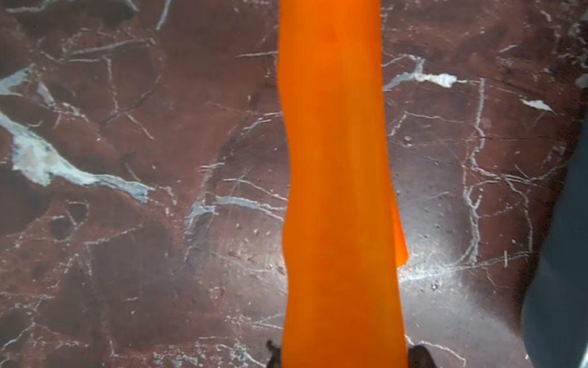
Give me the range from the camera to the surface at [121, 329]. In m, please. about 0.229 m
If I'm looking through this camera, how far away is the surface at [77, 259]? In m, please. about 0.220 m
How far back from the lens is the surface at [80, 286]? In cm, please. about 22.4 cm
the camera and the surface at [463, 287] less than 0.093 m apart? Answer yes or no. no
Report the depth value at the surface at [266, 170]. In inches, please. about 7.8 in
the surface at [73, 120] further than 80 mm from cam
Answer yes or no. yes
